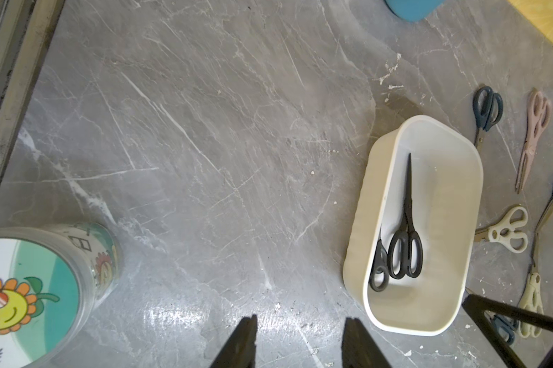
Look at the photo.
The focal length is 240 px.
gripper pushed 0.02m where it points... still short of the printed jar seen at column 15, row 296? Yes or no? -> yes
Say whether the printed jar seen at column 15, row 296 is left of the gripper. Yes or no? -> yes
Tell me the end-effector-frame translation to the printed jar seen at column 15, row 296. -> 0.165m left / 0.025m down / 0.038m forward
